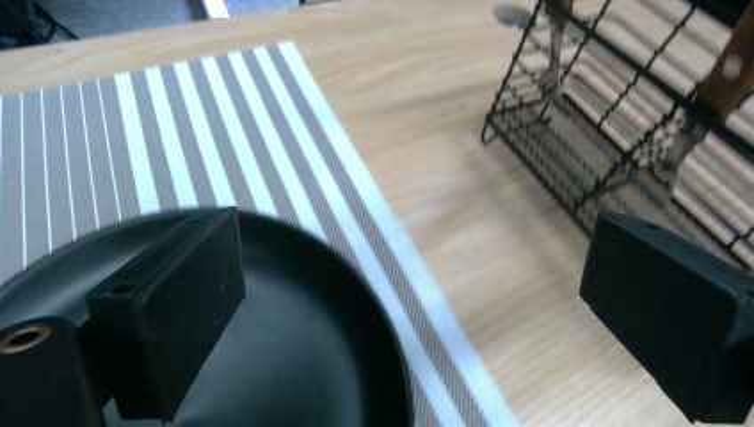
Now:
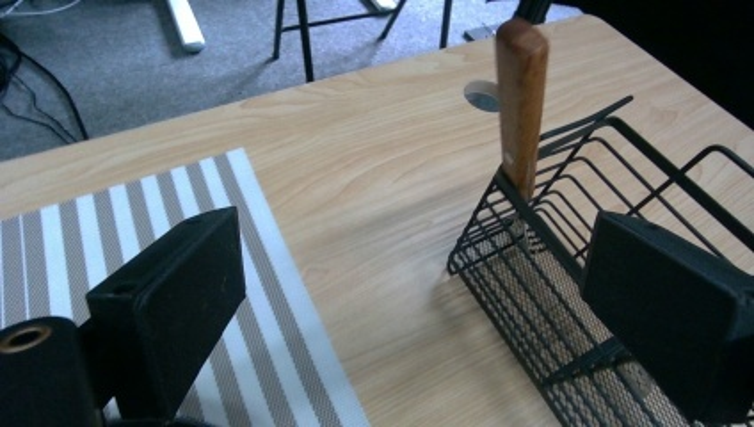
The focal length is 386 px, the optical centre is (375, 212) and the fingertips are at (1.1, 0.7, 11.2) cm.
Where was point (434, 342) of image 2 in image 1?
[471, 193]
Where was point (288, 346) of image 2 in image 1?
[338, 185]
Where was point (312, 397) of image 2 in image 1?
[364, 230]
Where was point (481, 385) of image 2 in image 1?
[515, 227]
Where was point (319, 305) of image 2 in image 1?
[365, 158]
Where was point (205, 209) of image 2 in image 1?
[260, 84]
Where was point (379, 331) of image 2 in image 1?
[421, 181]
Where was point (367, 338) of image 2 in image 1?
[410, 186]
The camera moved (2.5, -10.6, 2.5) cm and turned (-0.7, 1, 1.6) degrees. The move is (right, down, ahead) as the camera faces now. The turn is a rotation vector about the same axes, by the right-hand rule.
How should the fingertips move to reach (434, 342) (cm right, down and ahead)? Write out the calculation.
Same point in image 1: (471, 193)
Lens distortion: small
With the camera's turn undone = (471, 193) rotated by (0.7, -1, -1.6) degrees = (463, 186)
Disparity in y = 186 − 342 = -156 px
Pixels from centre = 186 − 212 = -26 px
Depth = (focal length × move down − pixels from centre × move ahead) / disparity = (386 × (-10.6) − (-26) × 2.5) / (-156) = (-4091.6 − (-65)) / (-156) = -4026.6 / (-156) = 25.8 cm
Right of the camera = (x − centre x) × depth / focal length = (434 − 375) × 25.8 / 386 = 3.9 cm
Down from the camera = (y − centre y) × depth / focal length = (342 − 212) × 25.8 / 386 = 8.7 cm
Offset = (right, down, depth) − fingertips = (3.9, 8.7, 25.8) − (1.1, 0.7, 11.2) = (2.8, 8.0, 14.6) cm
Would closing now pinch that exact spot? no
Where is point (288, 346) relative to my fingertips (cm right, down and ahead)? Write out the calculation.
Same point in image 1: (338, 185)
Lens distortion: small
With the camera's turn undone = (338, 185) rotated by (0.7, -1, -1.6) degrees = (330, 181)
Disparity in y = 181 − 346 = -165 px
Pixels from centre = 181 − 212 = -31 px
Depth = (focal length × move down − pixels from centre × move ahead) / disparity = (386 × (-10.6) − (-31) × 2.5) / (-165) = (-4091.6 − (-77.5)) / (-165) = -4014.1 / (-165) = 24.3 cm
Right of the camera = (x − centre x) × depth / focal length = (288 − 375) × 24.3 / 386 = -5.5 cm
Down from the camera = (y − centre y) × depth / focal length = (346 − 212) × 24.3 / 386 = 8.4 cm
Offset = (right, down, depth) − fingertips = (-5.5, 8.4, 24.3) − (1.1, 0.7, 11.2) = (-6.6, 7.7, 13.1) cm
Would closing now pinch that exact spot? no
